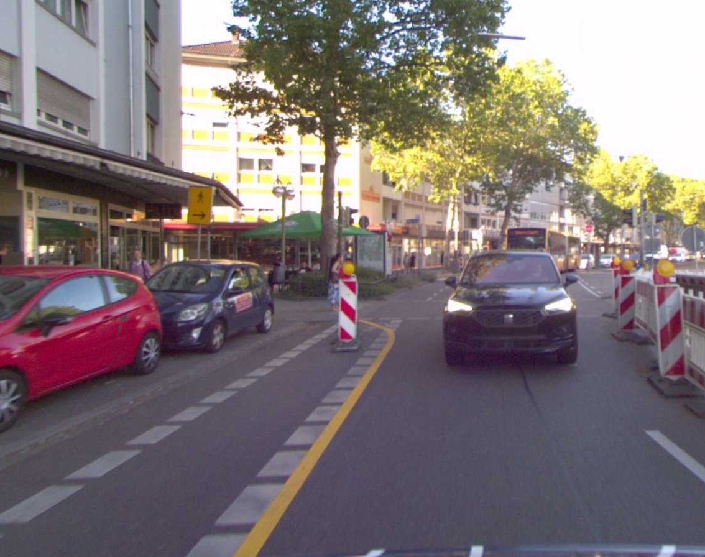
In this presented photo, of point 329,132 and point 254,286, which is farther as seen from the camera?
point 329,132

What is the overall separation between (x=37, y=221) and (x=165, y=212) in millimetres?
7778

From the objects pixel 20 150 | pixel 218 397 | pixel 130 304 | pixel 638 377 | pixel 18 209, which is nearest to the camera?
pixel 638 377

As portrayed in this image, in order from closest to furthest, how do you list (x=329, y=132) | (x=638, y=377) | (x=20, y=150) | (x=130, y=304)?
(x=638, y=377) → (x=130, y=304) → (x=20, y=150) → (x=329, y=132)

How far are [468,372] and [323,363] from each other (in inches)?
99.6

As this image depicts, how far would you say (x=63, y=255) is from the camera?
59.9 feet

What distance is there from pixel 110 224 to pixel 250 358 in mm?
10708

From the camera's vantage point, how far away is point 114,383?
8424 mm

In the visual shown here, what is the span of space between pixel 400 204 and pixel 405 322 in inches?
1456

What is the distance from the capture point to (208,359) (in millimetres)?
9771

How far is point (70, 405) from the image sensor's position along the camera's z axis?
24.5 feet

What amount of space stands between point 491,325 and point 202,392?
3832 millimetres

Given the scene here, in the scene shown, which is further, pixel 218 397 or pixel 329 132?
pixel 329 132

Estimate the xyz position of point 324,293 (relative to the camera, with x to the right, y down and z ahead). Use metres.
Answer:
(-0.65, 0.49, 19.61)

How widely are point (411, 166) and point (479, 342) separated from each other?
30702 millimetres

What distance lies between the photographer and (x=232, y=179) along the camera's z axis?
41043 millimetres

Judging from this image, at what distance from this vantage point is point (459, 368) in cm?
753

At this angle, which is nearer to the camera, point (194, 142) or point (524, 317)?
point (524, 317)

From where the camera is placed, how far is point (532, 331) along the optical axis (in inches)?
281

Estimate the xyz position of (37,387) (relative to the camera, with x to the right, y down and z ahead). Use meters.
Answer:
(-2.90, 1.04, 6.36)

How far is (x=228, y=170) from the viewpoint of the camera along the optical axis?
1615 inches

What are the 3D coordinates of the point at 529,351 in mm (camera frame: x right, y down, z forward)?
(2436, 990, 7297)

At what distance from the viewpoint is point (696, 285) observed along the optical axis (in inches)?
394
